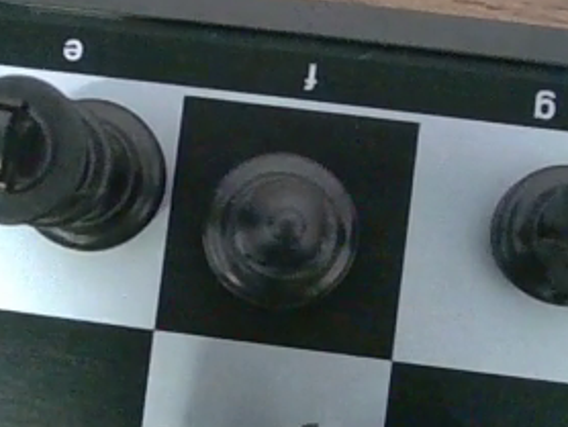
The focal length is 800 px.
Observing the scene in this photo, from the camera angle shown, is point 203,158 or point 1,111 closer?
point 1,111

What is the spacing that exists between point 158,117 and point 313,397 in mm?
42

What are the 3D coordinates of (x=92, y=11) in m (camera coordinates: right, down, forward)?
(-0.026, -0.028, 0.106)

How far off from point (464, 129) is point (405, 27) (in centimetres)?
1.6

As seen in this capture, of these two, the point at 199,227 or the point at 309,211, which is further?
the point at 199,227

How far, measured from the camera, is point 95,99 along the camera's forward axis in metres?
0.103

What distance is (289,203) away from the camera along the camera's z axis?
7.3cm

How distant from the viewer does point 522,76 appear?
4.24 inches

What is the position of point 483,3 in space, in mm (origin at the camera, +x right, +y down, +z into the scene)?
(31, -33, 125)

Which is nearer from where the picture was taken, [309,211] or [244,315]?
[309,211]

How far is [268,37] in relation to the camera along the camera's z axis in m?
0.107

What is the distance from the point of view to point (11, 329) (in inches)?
4.13

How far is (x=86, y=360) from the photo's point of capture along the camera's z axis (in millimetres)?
105

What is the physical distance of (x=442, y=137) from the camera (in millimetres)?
107

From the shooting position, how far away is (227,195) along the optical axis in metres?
0.099

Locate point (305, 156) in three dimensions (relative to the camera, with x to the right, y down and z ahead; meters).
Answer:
(0.003, -0.008, 0.106)

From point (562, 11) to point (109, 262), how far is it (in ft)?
0.259

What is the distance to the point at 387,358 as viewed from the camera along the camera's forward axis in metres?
0.107

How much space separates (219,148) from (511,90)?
0.129 feet
